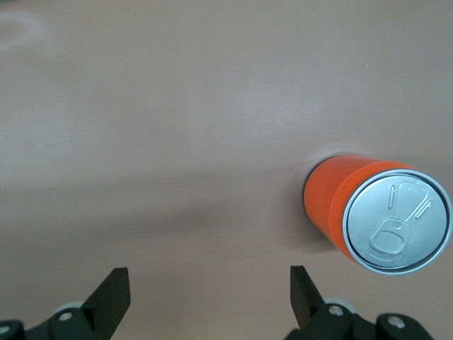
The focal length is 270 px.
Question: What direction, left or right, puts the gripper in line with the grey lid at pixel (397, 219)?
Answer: right

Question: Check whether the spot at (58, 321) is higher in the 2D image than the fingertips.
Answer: no

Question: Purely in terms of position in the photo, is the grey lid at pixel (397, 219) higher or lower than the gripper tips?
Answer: higher

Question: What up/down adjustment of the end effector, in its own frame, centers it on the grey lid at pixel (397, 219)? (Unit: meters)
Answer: down by 0.040m

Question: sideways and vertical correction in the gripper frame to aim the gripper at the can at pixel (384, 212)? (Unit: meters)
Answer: right by 0.246m / down by 0.031m

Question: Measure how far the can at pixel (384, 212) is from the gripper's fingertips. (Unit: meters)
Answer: 0.344m

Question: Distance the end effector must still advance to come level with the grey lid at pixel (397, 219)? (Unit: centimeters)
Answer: 23.6cm

